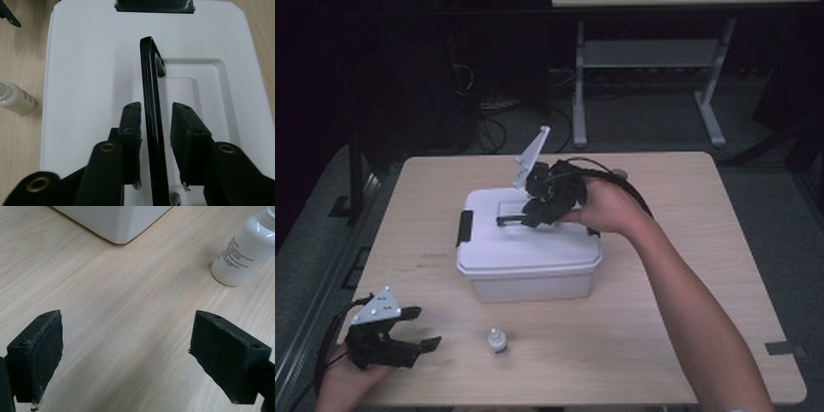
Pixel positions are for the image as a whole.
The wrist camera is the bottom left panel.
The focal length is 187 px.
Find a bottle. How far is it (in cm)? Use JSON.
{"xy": [249, 248], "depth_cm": 13.4}
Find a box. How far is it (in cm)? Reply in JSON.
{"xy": [113, 219], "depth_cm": 15.3}
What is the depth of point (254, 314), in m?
0.16
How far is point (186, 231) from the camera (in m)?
0.20
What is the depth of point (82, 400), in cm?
11.8
